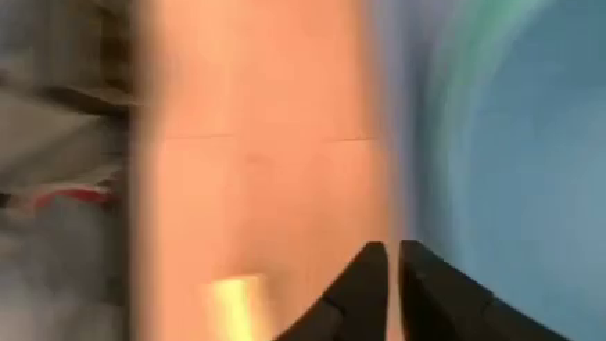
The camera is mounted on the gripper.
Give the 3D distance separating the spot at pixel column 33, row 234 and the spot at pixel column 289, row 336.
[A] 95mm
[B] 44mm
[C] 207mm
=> C
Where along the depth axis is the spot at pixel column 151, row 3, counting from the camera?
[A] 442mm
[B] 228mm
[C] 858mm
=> B
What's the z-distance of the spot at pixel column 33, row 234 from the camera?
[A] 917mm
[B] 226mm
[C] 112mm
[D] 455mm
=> B
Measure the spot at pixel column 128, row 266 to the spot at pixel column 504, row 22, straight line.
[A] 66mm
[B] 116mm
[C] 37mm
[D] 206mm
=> D
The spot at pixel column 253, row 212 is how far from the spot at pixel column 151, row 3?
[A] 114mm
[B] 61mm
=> A
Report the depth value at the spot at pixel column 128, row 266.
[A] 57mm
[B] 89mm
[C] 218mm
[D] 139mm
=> C
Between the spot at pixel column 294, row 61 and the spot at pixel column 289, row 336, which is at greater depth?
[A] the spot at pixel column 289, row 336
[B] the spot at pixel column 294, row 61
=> B
